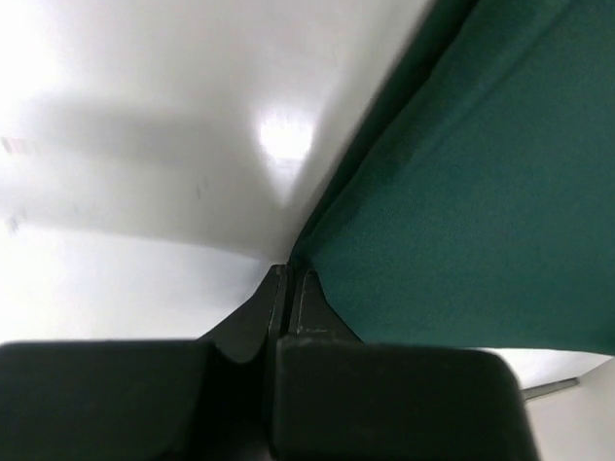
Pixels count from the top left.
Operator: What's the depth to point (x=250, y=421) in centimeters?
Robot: around 6.1 centimetres
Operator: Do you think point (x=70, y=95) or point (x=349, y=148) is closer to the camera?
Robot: point (x=70, y=95)
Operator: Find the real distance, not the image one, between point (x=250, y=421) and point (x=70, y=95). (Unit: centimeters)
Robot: around 8.1 centimetres
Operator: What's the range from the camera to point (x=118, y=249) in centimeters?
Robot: around 12.4 centimetres
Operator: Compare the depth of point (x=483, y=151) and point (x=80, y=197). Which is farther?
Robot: point (x=483, y=151)
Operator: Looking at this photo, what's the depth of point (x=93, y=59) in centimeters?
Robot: around 8.4 centimetres
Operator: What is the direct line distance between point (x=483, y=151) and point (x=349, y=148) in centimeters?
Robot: around 5.0 centimetres
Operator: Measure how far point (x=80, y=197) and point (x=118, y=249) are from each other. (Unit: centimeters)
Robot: around 2.3 centimetres
